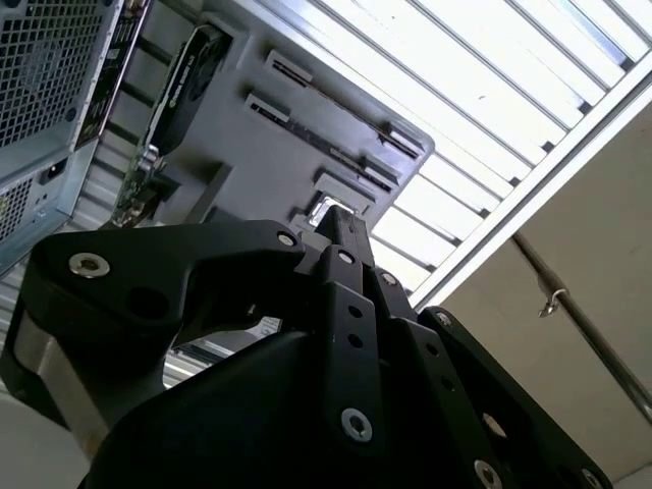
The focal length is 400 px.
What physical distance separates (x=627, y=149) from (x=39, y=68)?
1.454 m

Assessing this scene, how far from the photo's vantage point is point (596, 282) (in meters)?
1.462

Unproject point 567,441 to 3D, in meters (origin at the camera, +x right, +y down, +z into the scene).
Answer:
(0.052, 0.042, 0.085)

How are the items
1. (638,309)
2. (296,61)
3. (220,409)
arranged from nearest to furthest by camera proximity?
(220,409), (296,61), (638,309)

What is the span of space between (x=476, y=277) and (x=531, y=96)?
1.191 metres

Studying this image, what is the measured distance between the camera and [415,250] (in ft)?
1.366

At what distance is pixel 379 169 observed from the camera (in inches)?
14.02

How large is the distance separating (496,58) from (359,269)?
28.7 centimetres

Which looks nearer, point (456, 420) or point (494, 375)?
point (456, 420)

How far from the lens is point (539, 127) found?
35.1cm

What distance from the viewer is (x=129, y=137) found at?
1.173 ft

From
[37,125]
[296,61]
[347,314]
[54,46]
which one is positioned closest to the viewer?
[347,314]

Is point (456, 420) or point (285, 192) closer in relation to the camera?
point (456, 420)

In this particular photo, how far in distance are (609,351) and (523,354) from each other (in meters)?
1.348

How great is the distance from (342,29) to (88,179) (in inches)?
10.60

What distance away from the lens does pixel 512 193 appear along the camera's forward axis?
1.256 ft

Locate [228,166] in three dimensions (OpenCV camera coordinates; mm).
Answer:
(-86, -69, 360)

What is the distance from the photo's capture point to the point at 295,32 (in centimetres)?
30.9

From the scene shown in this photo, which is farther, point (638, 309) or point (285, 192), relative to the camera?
point (638, 309)

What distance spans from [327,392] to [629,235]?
65.23 inches

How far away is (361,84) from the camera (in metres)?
0.331

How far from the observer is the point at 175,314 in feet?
0.230

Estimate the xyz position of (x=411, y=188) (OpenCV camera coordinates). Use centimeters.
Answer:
(8.1, -5.2, 38.0)
